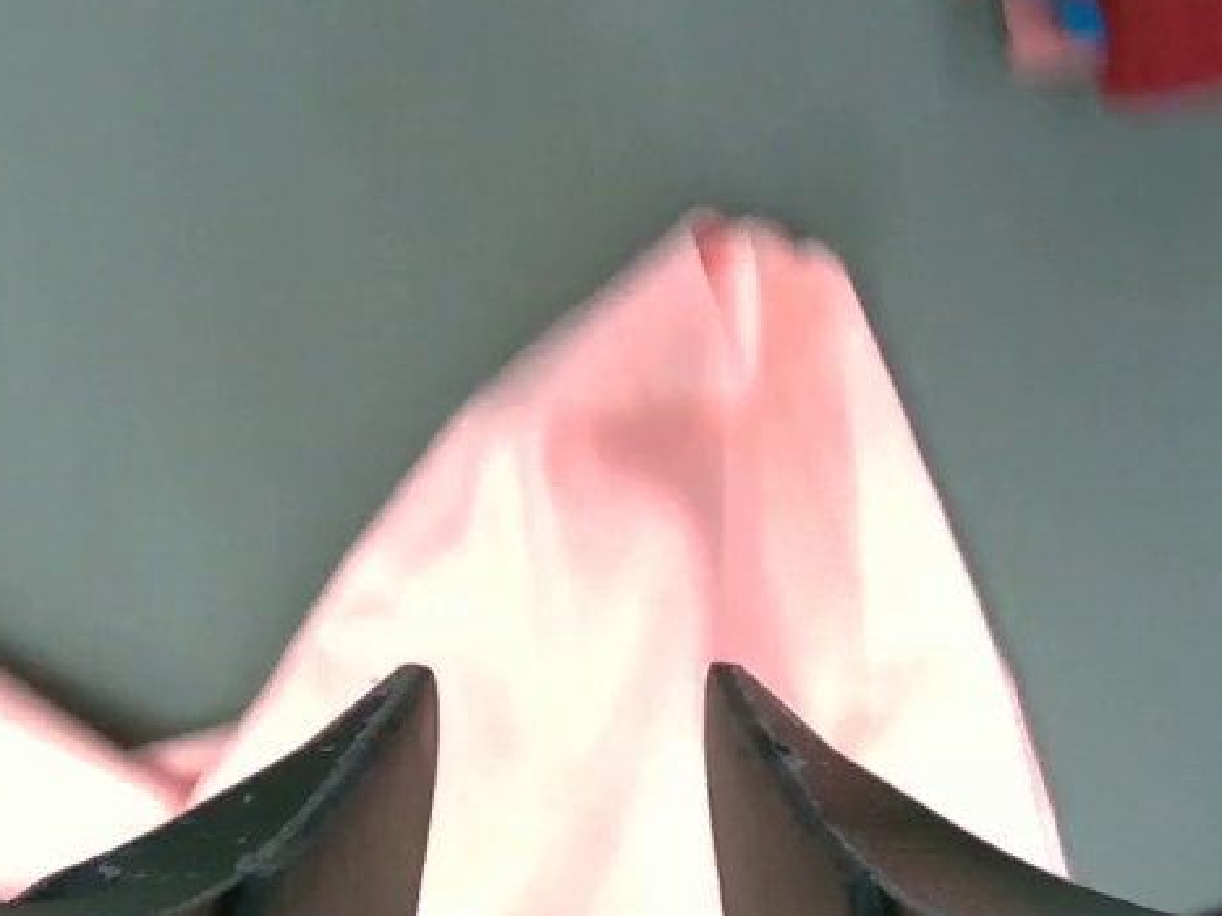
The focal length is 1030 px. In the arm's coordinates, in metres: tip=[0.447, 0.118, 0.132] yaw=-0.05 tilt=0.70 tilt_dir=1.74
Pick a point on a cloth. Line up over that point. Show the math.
Cloth: pixel (689, 485)
Going straight down, the gripper lands at: (644, 550)
Offset right in the picture ~ 0.009 m
Offset up in the picture ~ 0.015 m
Picture right, in the arm's axes = (cos(yaw), sin(yaw)) = (cos(-0.05), sin(-0.05)) = (0.999, -0.050)
Picture up, in the arm's axes = (-sin(yaw), cos(yaw)) = (0.050, 0.999)
Move = offset right * picture right + offset up * picture up = 0.009 * (0.999, -0.050) + 0.015 * (0.050, 0.999) = (0.010, 0.015) m
Target = tip + move = (0.447, 0.118) + (0.010, 0.015) = (0.457, 0.133) m
Distance to move = sqrt(0.010**2 + 0.015**2) = 0.018 m
Lined up to begin with (within 0.02 m)? 0.018 < 0.02, so yes
